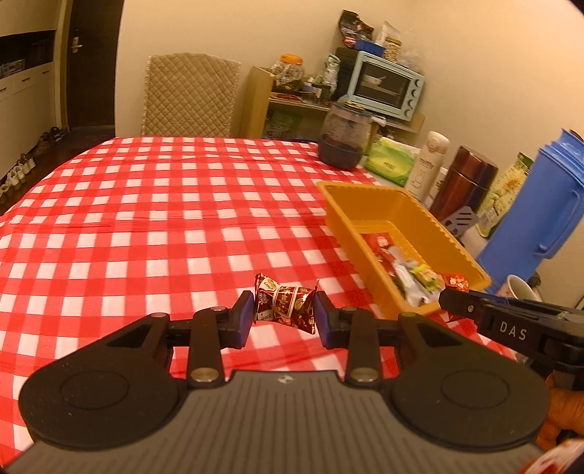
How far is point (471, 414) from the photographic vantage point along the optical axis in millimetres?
38

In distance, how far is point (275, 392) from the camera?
0.05 metres

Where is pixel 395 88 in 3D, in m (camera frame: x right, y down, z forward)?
(0.602, -0.763, 1.239)

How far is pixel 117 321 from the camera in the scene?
0.24 meters

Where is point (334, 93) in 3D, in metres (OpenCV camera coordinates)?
(0.265, -0.729, 1.303)

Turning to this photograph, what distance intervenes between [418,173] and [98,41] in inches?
124.11

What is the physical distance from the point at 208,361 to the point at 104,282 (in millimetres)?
286

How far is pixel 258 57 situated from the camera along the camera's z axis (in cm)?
121.6

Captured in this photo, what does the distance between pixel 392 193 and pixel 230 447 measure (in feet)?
1.73

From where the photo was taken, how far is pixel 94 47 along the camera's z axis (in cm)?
182.8

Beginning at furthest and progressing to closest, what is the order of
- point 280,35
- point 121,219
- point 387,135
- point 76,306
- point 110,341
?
point 387,135 > point 280,35 > point 121,219 > point 76,306 > point 110,341

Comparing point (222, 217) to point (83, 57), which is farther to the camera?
point (83, 57)

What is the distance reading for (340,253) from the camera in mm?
413

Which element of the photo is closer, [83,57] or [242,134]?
[242,134]

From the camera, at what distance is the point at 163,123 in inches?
42.61

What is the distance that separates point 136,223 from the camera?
0.36 meters

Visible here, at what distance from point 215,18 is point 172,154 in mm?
1005

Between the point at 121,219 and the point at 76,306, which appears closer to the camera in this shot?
the point at 76,306

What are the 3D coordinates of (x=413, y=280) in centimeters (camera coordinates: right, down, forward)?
(18.7, 7.2, 35.8)

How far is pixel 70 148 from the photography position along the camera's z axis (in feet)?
6.46

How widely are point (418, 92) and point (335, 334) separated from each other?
61.71 inches

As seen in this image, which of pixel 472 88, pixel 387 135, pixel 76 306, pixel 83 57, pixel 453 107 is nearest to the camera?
pixel 76 306

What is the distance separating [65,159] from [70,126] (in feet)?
2.88
